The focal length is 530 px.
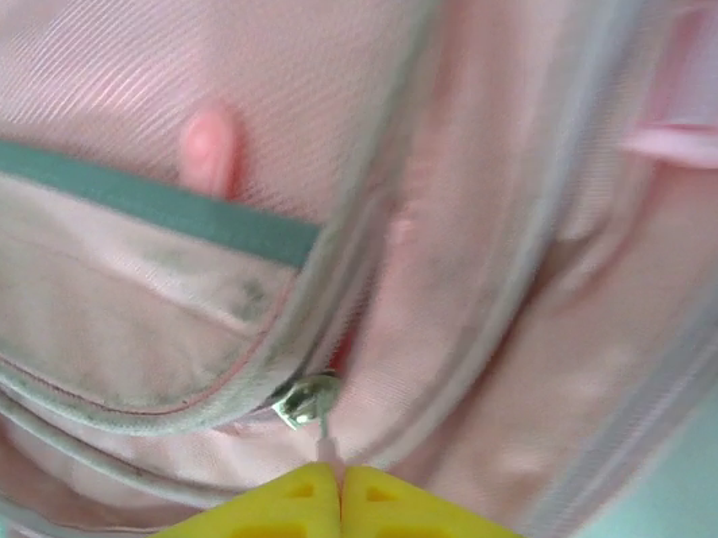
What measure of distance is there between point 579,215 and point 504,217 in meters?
0.02

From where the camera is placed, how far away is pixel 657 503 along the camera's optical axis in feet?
0.55

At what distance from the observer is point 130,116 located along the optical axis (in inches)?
5.59

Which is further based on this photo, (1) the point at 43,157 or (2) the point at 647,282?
(1) the point at 43,157

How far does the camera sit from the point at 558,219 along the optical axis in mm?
127

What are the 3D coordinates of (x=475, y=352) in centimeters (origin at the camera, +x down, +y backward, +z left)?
(2.1, -13.6, -3.0)

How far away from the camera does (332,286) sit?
0.12 meters

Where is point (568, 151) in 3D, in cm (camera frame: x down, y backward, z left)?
(-2.6, -11.9, -4.6)

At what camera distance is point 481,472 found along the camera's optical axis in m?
0.14

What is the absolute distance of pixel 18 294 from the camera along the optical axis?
0.17 m

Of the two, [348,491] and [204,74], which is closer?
[348,491]

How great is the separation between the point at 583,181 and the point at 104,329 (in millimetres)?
133

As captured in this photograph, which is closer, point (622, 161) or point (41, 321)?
point (622, 161)

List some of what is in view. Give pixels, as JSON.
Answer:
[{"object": "grey-green band", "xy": [111, 192]}]

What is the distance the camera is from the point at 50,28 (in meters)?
0.15

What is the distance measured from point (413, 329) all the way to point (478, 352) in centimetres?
1.8

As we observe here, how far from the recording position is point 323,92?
12.2 cm

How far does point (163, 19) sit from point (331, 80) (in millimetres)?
52
